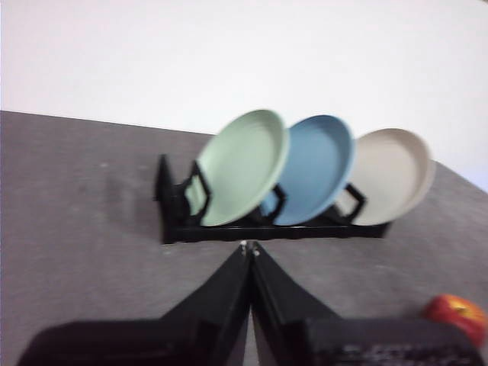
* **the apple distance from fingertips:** 15 inches
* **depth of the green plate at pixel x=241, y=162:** 22 inches
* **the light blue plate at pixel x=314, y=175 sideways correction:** Right 4 inches
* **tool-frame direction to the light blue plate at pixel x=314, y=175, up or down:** Down
